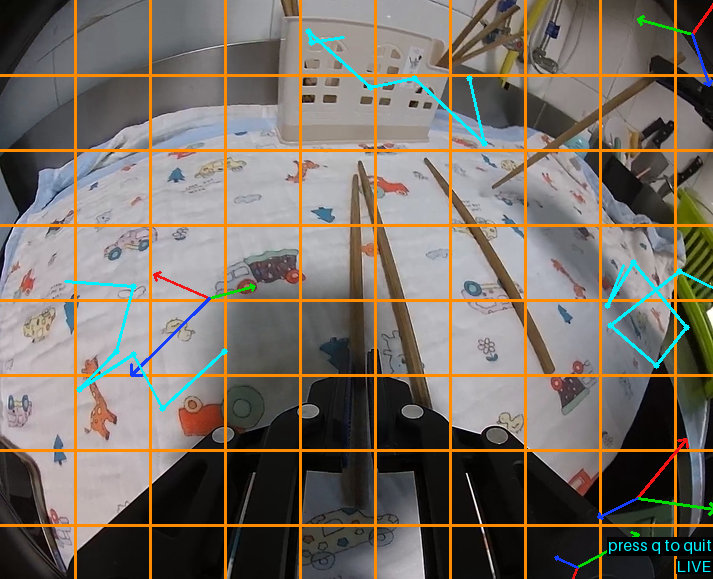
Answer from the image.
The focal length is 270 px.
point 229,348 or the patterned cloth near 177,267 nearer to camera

point 229,348

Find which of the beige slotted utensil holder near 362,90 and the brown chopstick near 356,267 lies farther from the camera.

beige slotted utensil holder

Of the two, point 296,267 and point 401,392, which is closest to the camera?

point 401,392

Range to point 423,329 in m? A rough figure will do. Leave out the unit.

0.15

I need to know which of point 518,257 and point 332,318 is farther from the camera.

point 518,257

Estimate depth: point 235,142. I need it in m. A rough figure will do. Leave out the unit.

0.25

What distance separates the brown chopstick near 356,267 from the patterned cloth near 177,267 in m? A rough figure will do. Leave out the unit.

0.12

